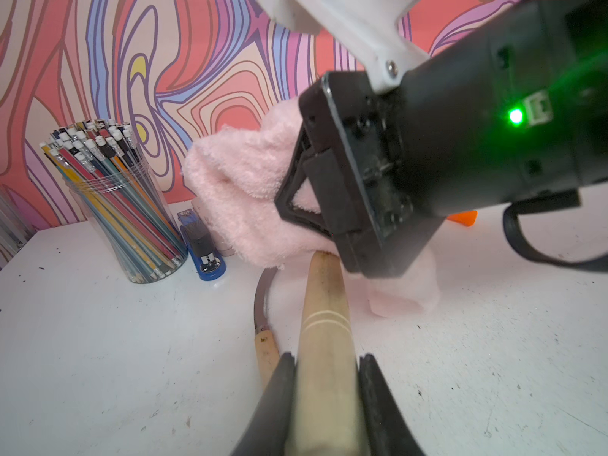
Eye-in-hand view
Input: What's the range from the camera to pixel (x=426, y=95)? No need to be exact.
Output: 3 inches, roughly.
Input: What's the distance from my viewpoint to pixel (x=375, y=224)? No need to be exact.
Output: Depth: 3 inches.
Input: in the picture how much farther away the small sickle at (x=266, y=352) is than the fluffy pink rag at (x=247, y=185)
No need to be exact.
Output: My estimate is 4 inches.
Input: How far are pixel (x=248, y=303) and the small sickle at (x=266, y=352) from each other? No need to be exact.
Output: The distance is about 3 inches.
